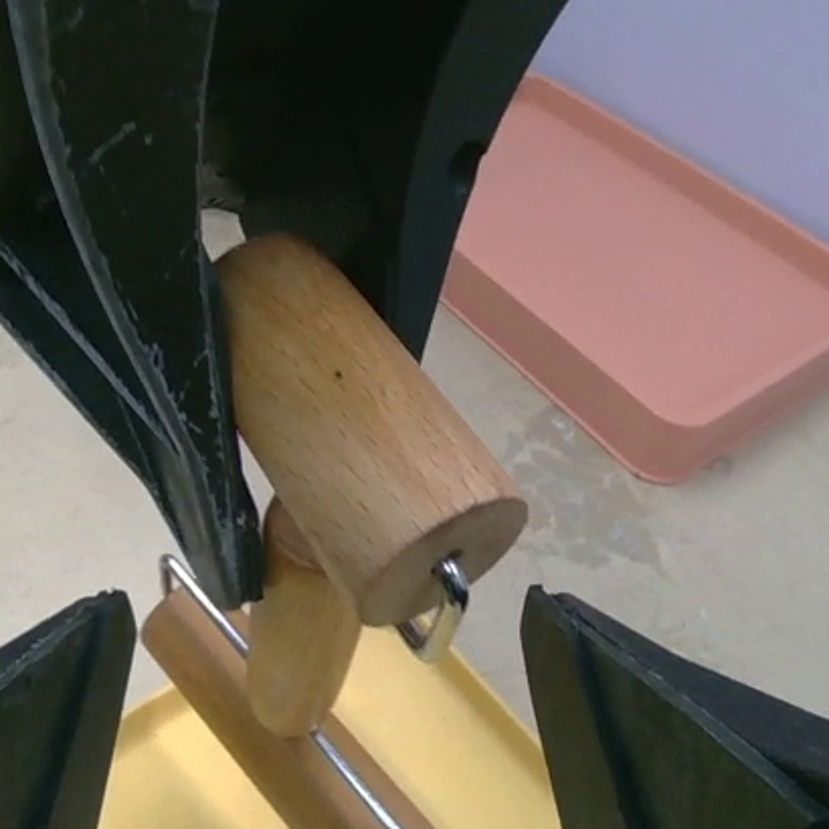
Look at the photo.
Question: Would pushing the wooden roller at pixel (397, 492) to the right, as seen from the camera, move it toward the wooden rolling pin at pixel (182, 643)?
Answer: No.

Question: If you pull the wooden rolling pin toward the centre of the photo, on which side of it are you, right or left?
Answer: Right.

